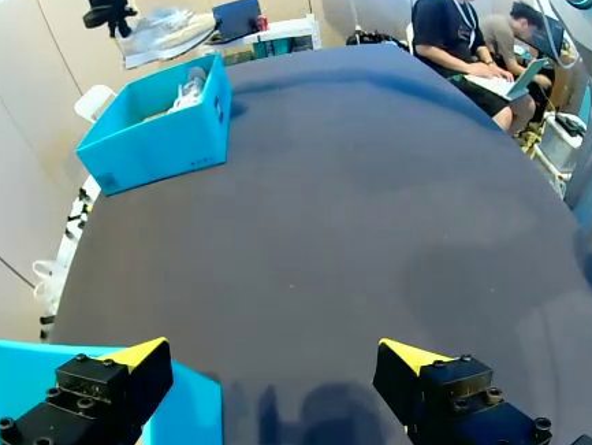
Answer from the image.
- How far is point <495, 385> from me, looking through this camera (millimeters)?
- About 236 mm.
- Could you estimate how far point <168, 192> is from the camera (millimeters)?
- About 526 mm.
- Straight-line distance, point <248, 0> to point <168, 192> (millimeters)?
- About 1618 mm.
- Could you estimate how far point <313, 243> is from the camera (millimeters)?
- About 403 mm.
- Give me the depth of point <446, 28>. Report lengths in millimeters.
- About 1077 mm.
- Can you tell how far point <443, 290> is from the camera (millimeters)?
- About 327 mm.
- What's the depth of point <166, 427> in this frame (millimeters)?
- About 160 mm.
